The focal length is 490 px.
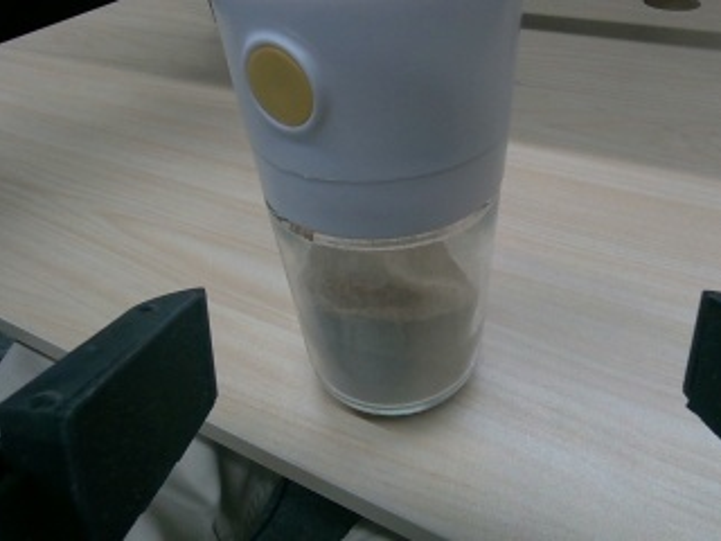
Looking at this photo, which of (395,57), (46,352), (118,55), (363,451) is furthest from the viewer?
(118,55)

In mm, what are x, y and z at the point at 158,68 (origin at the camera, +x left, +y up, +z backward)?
(144, 145, -364)

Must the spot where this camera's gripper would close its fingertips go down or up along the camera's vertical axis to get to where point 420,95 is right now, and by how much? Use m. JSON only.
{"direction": "up", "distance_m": 0.031}

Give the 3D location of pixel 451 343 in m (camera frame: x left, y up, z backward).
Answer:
(-0.022, -0.018, -0.118)

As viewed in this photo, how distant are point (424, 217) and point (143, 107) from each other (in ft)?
0.939

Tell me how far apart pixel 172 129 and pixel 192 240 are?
0.363 feet

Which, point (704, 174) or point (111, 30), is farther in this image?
point (111, 30)

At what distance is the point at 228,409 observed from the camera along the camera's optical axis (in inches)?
5.81

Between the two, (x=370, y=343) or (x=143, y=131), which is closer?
(x=370, y=343)

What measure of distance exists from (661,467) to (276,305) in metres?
0.128

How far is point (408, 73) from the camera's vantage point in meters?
0.067

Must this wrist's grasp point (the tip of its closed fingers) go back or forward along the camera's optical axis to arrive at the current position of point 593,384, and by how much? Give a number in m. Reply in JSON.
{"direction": "forward", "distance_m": 0.029}

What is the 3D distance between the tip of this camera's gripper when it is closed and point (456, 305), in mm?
4

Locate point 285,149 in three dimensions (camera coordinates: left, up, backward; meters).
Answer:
(0.012, 0.019, -0.080)

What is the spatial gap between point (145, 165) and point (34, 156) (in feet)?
0.215

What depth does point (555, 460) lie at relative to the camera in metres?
0.125

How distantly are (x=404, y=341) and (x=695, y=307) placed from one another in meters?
0.113

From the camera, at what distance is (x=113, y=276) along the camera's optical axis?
0.197 m

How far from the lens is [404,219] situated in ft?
0.277

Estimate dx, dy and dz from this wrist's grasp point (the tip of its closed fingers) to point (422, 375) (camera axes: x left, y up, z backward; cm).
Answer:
(0.3, -2.0, -1.1)

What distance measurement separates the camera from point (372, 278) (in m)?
0.096

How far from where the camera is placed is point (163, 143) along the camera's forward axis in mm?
277

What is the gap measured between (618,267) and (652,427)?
6.6cm

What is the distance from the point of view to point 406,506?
12.1cm

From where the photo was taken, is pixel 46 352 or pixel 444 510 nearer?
pixel 444 510

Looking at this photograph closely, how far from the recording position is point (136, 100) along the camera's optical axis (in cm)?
32.2

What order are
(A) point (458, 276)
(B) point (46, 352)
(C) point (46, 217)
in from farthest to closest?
(C) point (46, 217)
(B) point (46, 352)
(A) point (458, 276)
